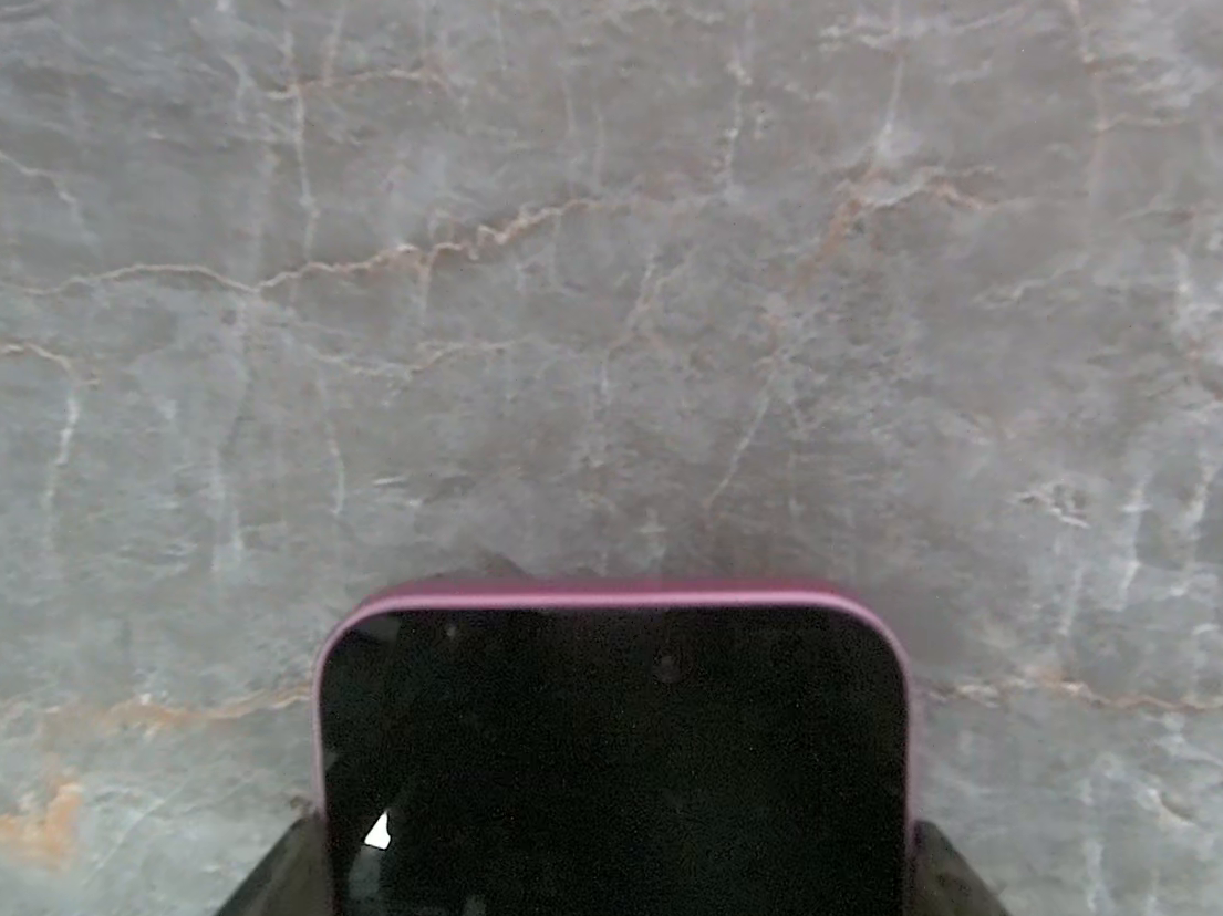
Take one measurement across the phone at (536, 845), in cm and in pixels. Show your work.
Actual span: about 6.6 cm
Edge pixels: (328, 845), (909, 845)
Apparent span = 909 - 328 = 581 px
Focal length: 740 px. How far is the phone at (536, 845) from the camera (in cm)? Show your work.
Distance from the camera = focal length * actual span / apparent span = 740 * 6.6 / 581 = 8.4 cm
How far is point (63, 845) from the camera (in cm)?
10.8
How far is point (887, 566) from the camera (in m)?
0.100
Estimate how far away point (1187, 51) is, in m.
0.095
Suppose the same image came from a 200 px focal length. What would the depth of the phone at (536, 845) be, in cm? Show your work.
Distance from the camera = focal length * actual span / apparent span = 200 * 6.6 / 581 = 2.3 cm
